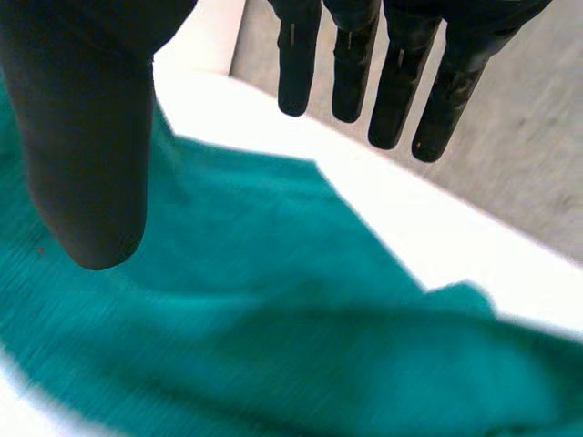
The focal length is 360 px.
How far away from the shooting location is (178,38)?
78.6 cm

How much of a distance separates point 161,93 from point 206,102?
0.263 feet

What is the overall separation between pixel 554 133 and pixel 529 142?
0.032 metres

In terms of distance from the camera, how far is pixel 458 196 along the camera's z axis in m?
0.631

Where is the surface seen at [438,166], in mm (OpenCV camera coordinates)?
(272, -89, 647)

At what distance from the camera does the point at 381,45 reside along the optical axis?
0.671 meters

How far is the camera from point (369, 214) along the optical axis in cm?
45.7

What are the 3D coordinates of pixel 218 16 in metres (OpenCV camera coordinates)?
(-0.162, -0.459, 0.822)

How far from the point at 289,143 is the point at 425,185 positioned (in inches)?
10.04

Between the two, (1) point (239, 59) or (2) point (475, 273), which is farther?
(1) point (239, 59)

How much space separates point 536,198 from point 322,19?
52.9cm

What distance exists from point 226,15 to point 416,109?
1.650ft

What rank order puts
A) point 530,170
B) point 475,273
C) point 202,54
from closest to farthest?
point 475,273
point 530,170
point 202,54

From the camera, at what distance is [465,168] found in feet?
2.025

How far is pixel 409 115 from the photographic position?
2.173 ft

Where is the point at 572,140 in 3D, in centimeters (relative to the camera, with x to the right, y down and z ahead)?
(41.4, -10.9, 51.8)

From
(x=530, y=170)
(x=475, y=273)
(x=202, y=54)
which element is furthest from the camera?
(x=202, y=54)

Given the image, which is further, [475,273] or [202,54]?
[202,54]

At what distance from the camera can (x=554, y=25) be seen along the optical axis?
50.7cm

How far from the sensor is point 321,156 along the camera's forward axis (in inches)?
23.35

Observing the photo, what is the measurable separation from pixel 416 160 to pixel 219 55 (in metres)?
0.543

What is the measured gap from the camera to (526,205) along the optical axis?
57.0cm
